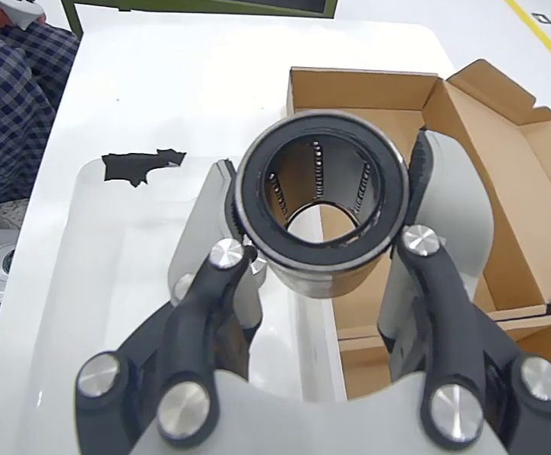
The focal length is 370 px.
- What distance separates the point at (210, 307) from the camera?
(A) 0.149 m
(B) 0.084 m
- B
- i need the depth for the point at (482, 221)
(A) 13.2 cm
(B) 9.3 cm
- B
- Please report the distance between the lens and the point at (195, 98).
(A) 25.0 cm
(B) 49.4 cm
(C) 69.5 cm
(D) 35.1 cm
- B
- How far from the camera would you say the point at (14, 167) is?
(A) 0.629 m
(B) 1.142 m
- A
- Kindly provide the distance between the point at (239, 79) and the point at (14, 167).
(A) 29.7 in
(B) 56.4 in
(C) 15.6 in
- C
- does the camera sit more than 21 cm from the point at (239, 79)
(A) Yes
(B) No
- A
